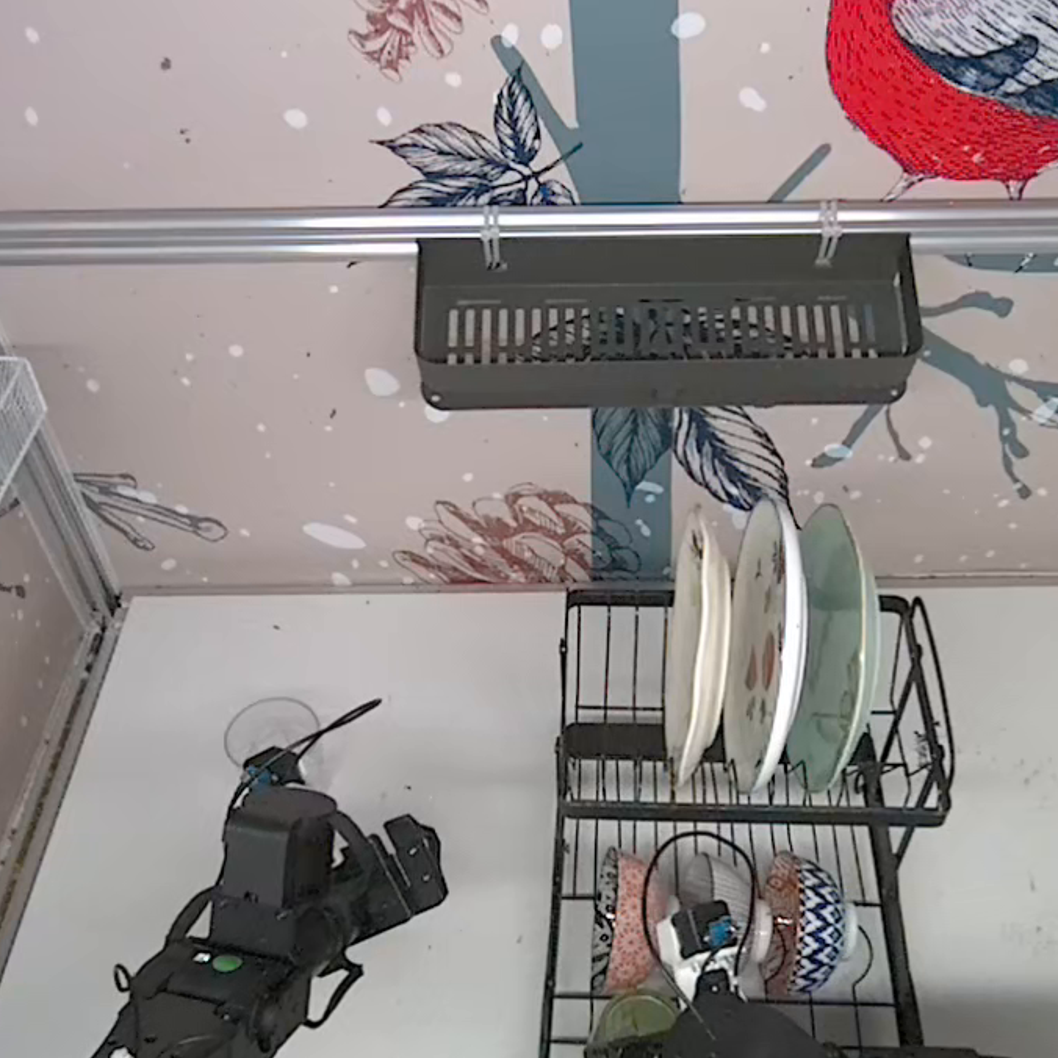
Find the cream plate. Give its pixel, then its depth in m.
(697, 673), 0.696 m
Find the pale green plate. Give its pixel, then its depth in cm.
(831, 720), 69.2 cm
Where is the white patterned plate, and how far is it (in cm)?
(772, 705), 69.2 cm
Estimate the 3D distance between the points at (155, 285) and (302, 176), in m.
0.187
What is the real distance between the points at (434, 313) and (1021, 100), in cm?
49.8
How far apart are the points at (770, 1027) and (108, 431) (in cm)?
88.3
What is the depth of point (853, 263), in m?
0.949
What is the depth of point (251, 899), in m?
0.659
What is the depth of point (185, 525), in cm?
121.2
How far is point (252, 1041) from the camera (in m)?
0.608
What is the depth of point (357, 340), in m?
1.042
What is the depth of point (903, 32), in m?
0.867
